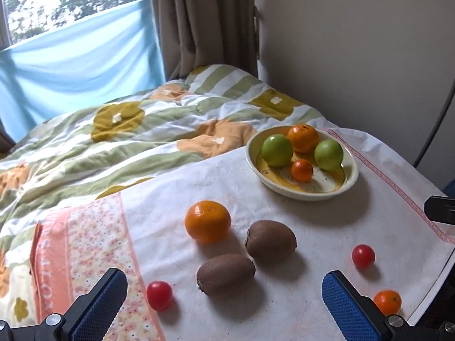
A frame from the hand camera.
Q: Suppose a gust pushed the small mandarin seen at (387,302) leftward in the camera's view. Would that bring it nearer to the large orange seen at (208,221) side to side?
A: Yes
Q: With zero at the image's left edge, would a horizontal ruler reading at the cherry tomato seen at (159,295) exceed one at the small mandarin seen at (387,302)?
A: No
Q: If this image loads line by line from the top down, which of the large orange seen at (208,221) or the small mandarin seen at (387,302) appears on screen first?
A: The large orange
